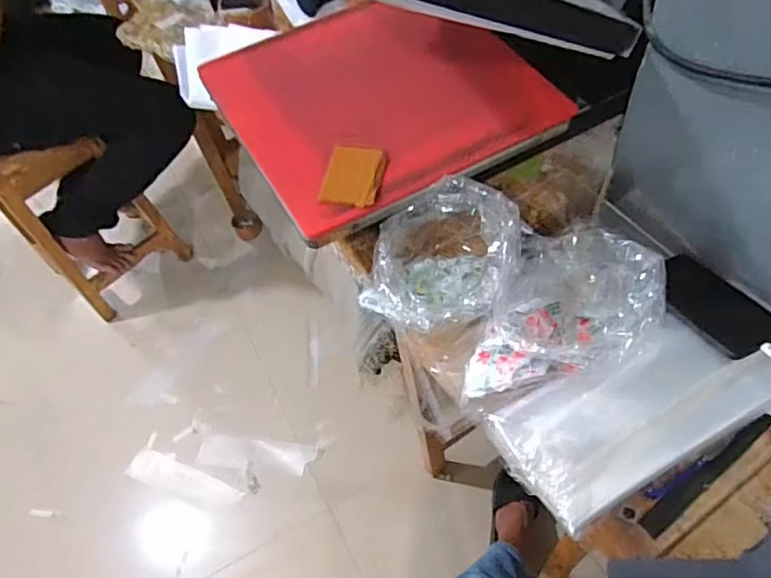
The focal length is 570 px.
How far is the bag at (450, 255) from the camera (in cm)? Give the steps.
Opposite edges: (373, 251), (521, 251)
Physical span ≈ 17.7 cm
Span in pixels = 521 − 373 = 148 px
Distance = focal length × physical span / span in pixels = 570 × 17.7 / 148 = 68.2 cm
